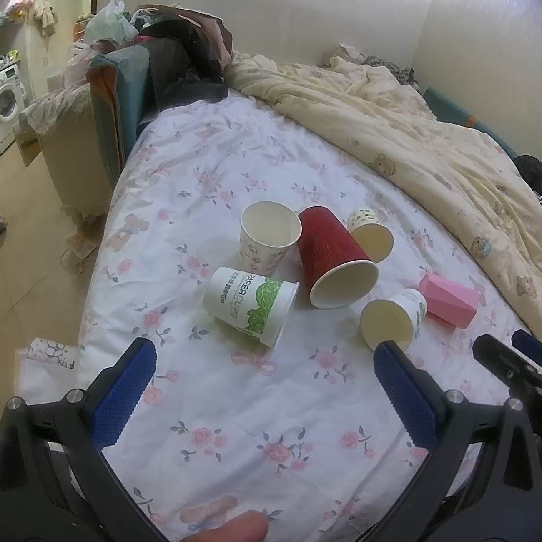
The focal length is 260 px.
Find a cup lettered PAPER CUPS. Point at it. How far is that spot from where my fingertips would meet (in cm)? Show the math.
Where the fingertips would meet: pixel (263, 334), depth ≈ 13.1 cm
Cup lettered PAPER CUPS: pixel (250, 304), depth ≈ 23.3 cm
Forward = object depth − fingertip depth = 23.3 − 13.1 = 10.2 cm
Right of the fingertips ≈ -1.2 cm
Down from the fingertips ≈ -0.1 cm
Total distance = √(forward² + right² + down²) = √(10.2² + (-1.2)² + (-0.1)²) = 10.3 cm
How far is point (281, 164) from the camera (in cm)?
48.6
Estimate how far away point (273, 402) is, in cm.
23.1
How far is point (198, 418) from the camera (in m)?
0.205
